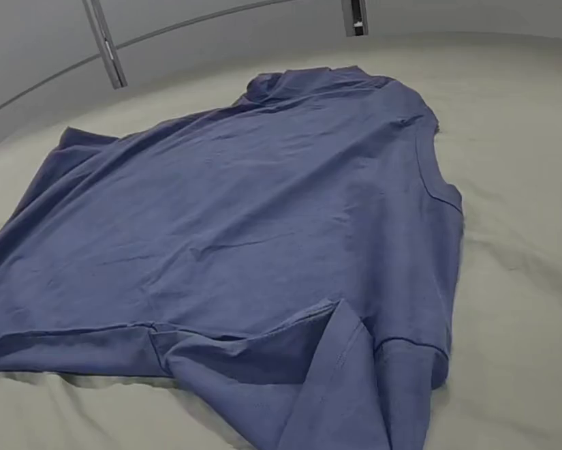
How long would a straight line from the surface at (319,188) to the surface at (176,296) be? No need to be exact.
About 16 centimeters.
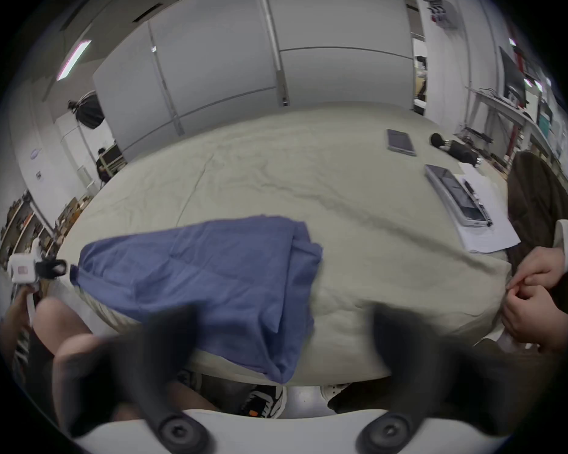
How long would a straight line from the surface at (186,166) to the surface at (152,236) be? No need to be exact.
About 28 centimeters.
